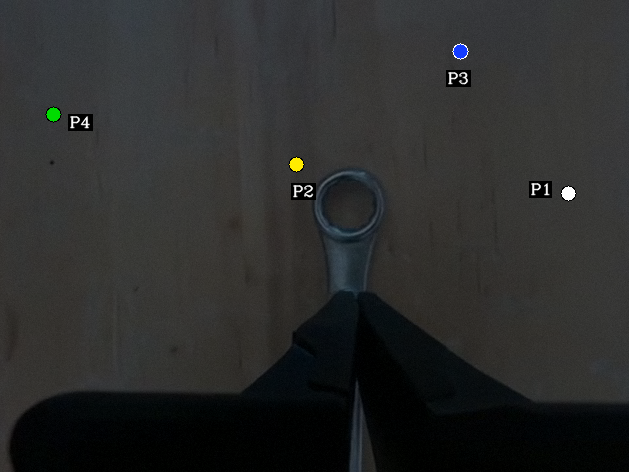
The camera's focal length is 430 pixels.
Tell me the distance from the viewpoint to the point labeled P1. 11.1cm
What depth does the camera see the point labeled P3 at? 12.0cm
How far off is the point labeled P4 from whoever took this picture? 14.1cm
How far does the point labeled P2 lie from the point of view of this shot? 12.4cm
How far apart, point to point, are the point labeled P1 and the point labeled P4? 16.0cm
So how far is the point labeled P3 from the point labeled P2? 5.5cm
